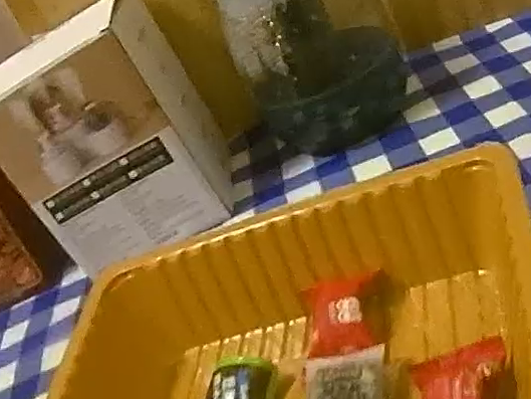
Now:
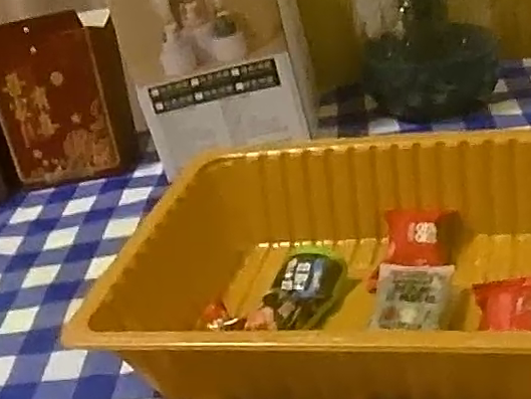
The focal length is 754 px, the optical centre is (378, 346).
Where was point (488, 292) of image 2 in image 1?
[424, 375]
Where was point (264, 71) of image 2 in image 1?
[152, 152]
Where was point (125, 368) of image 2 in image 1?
out of view
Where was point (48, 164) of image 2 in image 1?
out of view
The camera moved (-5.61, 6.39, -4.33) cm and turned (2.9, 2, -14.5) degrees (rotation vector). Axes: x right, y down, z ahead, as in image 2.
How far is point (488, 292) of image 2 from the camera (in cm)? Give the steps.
Match in image 1: (424, 375)
Lens distortion: small
Without the rotation = (424, 375) rotated by (-2.9, -2, 14.5) degrees = (384, 420)
Shift in y = 420 - 292 = 128 px
Pixels from centre = 420 - 346 = 74 px
Depth = (focal length * move down - pixels from centre * move ahead) / shift = (754 * 6.39 - 74 * (-4.33)) / 128 = (4818.06 - (-320.42)) / 128 = 5138.48 / 128 = 40.1 cm
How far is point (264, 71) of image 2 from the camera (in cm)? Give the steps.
Match in image 1: (152, 152)
Lens distortion: too large to triangulate
Estimated depth ≈ 57.1 cm
